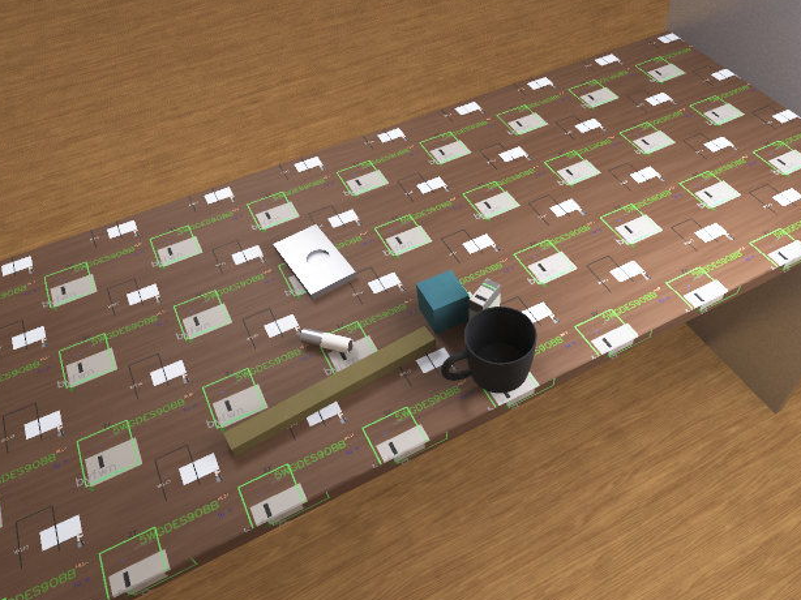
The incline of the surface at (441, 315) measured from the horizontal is 89 deg.
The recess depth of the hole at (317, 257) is 0.7 cm.
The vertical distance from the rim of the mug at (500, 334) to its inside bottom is 7.0 cm.
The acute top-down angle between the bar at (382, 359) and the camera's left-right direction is 30 deg.
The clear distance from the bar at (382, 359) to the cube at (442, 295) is 1.1 cm.
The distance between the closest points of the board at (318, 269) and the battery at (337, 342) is 6.2 cm.
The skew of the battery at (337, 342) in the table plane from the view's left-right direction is 20 deg.
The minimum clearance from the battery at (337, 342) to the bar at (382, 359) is 2.6 cm.
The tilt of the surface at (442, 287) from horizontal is 0 deg.
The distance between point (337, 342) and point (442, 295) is 15.5 cm.
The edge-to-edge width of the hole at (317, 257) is 3.6 cm.
